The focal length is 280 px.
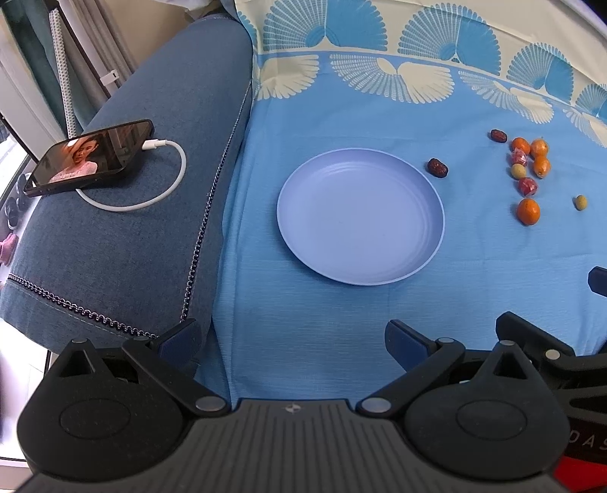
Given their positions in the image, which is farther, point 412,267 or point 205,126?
point 205,126

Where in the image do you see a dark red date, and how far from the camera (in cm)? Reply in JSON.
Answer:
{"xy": [437, 167], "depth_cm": 35.3}

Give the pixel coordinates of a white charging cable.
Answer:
(153, 200)

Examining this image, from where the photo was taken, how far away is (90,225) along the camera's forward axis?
19.0 cm

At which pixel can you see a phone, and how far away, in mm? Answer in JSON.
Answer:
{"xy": [91, 157], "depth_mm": 204}

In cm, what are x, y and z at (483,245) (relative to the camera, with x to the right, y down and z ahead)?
(23.8, -0.9, 29.9)

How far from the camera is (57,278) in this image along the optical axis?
0.16m

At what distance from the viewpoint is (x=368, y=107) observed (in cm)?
44.7

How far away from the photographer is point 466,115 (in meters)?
0.42

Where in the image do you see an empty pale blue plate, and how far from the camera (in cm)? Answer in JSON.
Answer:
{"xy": [360, 216], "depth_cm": 33.4}

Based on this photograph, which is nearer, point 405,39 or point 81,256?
point 81,256

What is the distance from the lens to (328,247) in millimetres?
319

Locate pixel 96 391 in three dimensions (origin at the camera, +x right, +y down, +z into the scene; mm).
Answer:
(-52, 36, 53)

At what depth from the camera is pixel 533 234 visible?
0.967 feet

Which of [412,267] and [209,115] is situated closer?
[412,267]

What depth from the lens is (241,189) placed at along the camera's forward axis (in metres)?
0.36

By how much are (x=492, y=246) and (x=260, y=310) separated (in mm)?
298

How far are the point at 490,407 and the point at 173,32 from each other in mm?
1017

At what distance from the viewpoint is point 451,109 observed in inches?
16.85

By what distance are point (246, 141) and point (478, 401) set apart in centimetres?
43.7

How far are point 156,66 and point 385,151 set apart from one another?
38.3cm
